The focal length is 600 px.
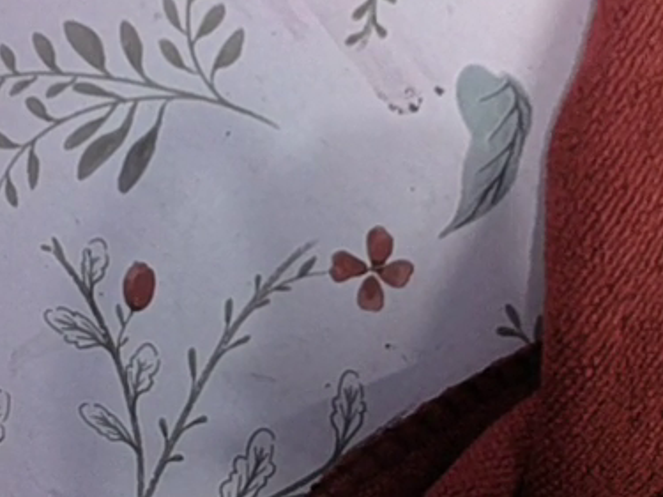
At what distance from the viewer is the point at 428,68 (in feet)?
0.309

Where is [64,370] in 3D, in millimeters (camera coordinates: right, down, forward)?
(-47, 21, 97)

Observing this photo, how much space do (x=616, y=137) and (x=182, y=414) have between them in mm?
84

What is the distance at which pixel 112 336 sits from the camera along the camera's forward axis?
0.317 ft

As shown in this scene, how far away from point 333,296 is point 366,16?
4.6 cm

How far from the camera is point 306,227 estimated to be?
0.096 m

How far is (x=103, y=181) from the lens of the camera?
0.095 meters

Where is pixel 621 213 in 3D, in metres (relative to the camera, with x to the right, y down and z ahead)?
(0.045, -0.006, 0.085)

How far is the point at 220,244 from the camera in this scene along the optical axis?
0.096m

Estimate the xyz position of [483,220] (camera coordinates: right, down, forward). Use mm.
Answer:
(25, -5, 95)

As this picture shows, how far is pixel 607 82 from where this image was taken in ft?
0.289

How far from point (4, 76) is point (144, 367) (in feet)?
0.190

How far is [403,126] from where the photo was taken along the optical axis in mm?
95

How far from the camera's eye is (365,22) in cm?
9.4

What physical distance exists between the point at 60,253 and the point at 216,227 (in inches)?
1.11

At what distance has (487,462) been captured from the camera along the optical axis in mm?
86

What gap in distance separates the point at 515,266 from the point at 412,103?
0.102 ft

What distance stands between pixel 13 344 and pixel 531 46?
10.4cm
